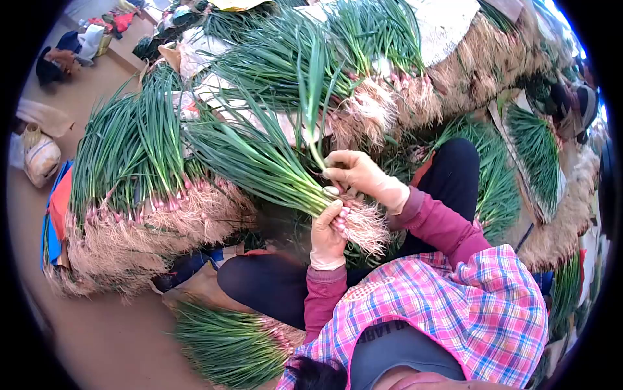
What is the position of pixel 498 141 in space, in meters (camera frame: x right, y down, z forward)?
(0.873, -0.226, 0.602)

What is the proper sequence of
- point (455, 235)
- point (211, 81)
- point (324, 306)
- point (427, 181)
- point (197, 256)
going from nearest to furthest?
point (455, 235) < point (324, 306) < point (427, 181) < point (211, 81) < point (197, 256)

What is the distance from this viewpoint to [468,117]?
63.9 cm

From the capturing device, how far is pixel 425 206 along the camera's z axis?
324 mm

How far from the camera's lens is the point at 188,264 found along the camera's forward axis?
2.080 ft

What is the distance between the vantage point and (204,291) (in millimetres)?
673

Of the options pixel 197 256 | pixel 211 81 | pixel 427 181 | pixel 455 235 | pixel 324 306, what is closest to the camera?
pixel 455 235

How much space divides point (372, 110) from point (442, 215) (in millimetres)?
257

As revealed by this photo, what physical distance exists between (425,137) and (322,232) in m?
0.691

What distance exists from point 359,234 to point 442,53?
0.630m

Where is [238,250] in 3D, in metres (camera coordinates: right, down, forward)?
(-0.276, 0.230, 0.696)

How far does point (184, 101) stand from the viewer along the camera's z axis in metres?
0.558

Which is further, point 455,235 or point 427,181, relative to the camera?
point 427,181

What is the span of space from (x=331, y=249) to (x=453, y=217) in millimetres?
253

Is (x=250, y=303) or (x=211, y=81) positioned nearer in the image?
(x=250, y=303)

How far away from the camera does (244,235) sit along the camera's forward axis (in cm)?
72.3

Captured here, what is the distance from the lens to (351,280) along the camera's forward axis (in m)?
0.683

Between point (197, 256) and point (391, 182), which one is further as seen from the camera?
point (197, 256)

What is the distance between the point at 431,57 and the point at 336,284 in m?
0.705

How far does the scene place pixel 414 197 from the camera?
32.8 centimetres

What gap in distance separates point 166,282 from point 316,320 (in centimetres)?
75.9

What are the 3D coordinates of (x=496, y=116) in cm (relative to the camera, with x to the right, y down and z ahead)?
(104.0, -41.0, 69.8)

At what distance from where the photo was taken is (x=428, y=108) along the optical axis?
19.89 inches
